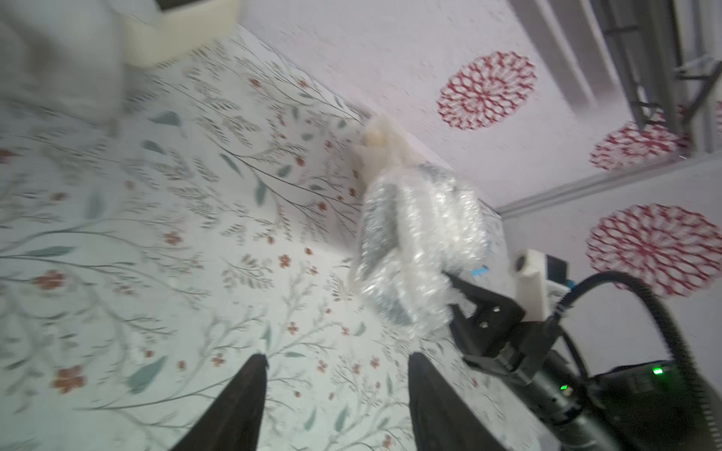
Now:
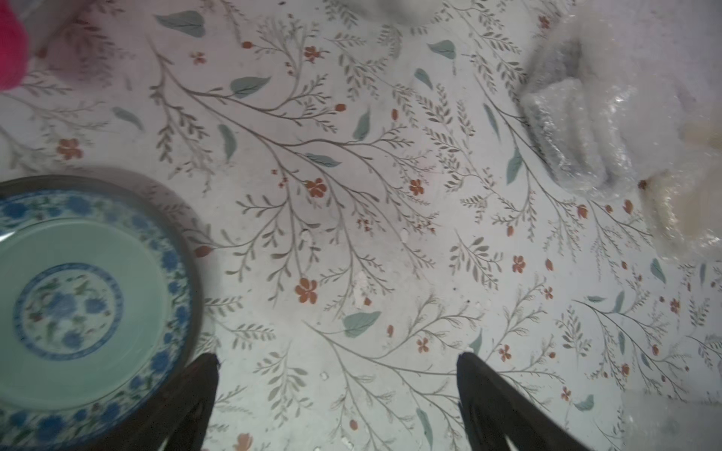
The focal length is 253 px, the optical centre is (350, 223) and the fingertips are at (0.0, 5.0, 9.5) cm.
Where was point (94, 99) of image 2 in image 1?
out of view
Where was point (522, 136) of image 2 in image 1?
[262, 169]
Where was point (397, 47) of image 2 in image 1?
[114, 127]
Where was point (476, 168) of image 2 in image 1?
[228, 205]
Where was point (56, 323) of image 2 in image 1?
out of view
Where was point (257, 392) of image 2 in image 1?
out of view
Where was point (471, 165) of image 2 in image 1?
[223, 204]
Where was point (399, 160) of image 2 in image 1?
[147, 222]
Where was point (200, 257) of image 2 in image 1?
out of view
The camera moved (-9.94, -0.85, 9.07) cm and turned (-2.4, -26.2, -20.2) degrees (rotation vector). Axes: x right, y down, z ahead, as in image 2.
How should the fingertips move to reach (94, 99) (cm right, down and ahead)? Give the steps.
In image 1: out of view, so can't triangulate
Depth by eye ≈ 16.8 cm
Right of the camera ≈ -17.0 cm
Down from the camera ≈ -7.8 cm
From the fingertips = (right, down, depth) − fingertips = (-17.0, -7.8, 16.8) − (0.0, 5.0, 9.5) = (-17.0, -12.8, 7.3) cm
Is that point where the fingertips would close? no
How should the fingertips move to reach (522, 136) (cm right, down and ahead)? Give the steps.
In image 1: (262, 169)
Lens distortion: small
Without the rotation = (262, 169) rotated by (2.4, 26.2, 20.2) degrees = (404, 153)
Parallax in x = 404 − 522 = -118 px
Pixels from centre = 404 − 350 = 54 px
Depth = (focal length × move right − pixels from centre × move ahead) ÷ parallax = (253 × (-9.94) − 54 × 9.07) ÷ (-118) = (-2514.82 − 489.78) ÷ (-118) = -3004.6 ÷ (-118) = 25.5 cm
Right of the camera ≈ 17.5 cm
Down from the camera ≈ -8.3 cm
From the fingertips = (right, down, depth) − fingertips = (17.5, -8.3, 25.5) − (0.0, 5.0, 9.5) = (17.5, -13.3, 16.0) cm
Is that point where the fingertips would close? no
